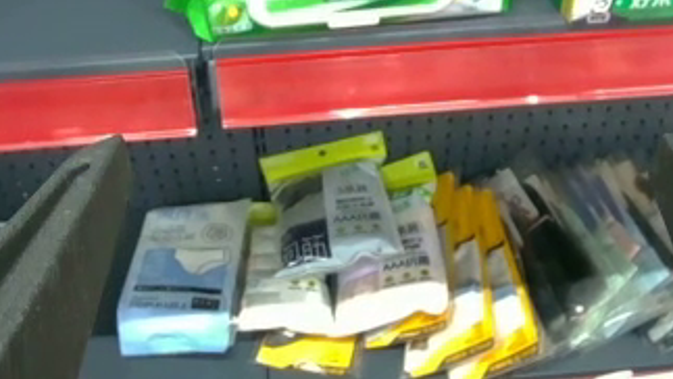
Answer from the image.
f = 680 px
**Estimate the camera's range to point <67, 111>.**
386 mm

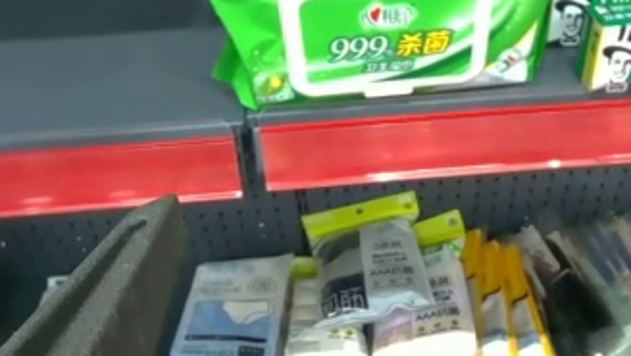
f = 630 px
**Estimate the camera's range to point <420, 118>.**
377 mm

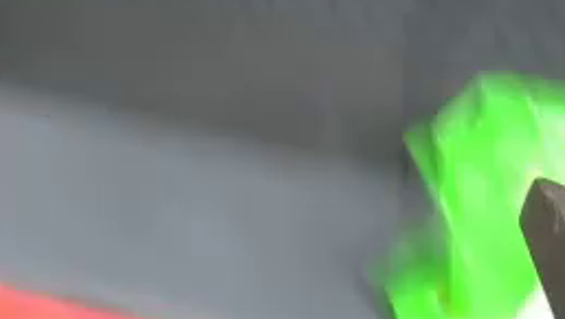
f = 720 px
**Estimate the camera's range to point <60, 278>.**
279 mm

